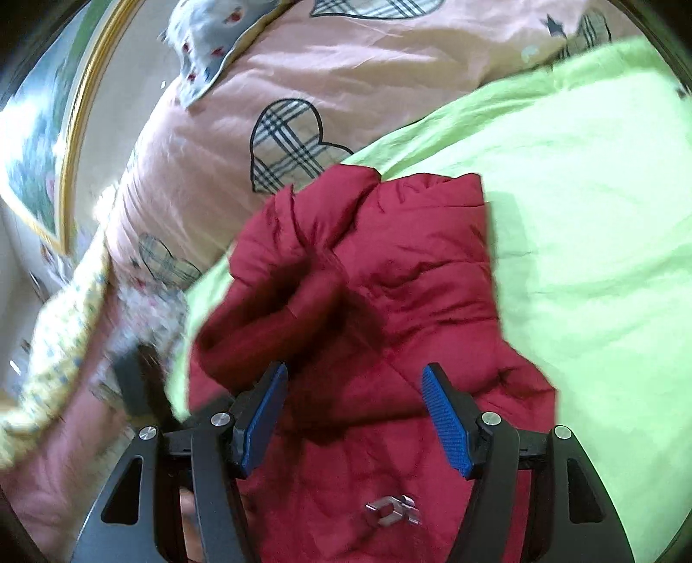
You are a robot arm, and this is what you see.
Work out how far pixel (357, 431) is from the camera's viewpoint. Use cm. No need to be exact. 20cm.
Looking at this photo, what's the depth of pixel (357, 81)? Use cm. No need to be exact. 30cm.
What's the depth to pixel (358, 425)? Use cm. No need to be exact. 20cm.
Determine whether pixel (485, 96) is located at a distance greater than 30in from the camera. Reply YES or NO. NO.
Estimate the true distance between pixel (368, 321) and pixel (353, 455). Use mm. 112mm.
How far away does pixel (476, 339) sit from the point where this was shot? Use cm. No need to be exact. 16cm.
